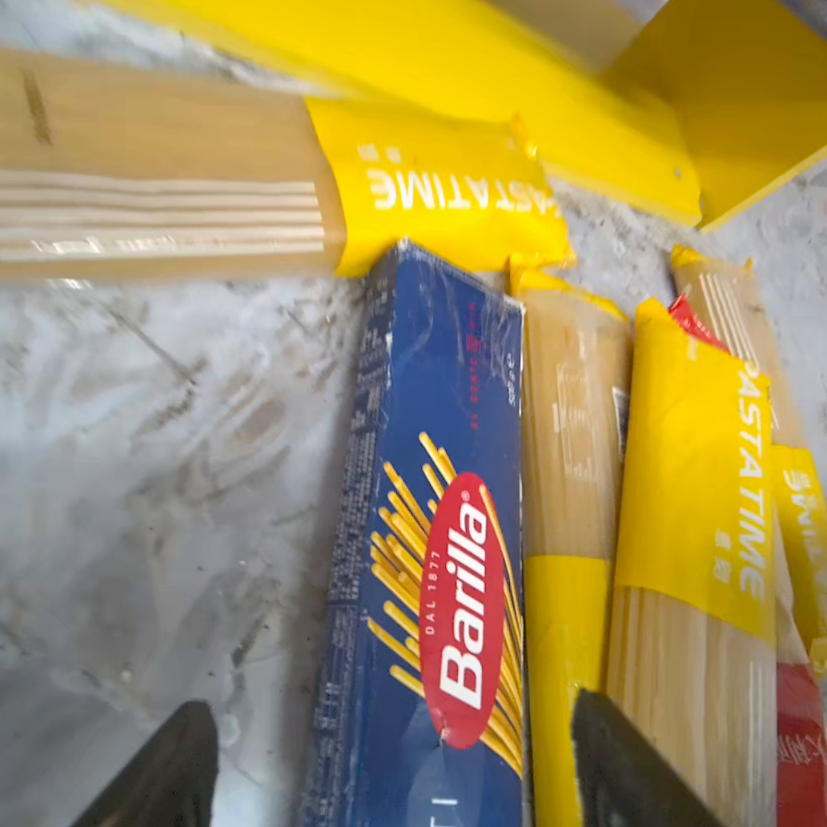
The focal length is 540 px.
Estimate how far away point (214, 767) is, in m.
0.10
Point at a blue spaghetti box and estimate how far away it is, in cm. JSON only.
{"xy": [415, 777], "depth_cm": 16.3}
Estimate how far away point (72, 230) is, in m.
0.17
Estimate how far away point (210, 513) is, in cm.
18.9
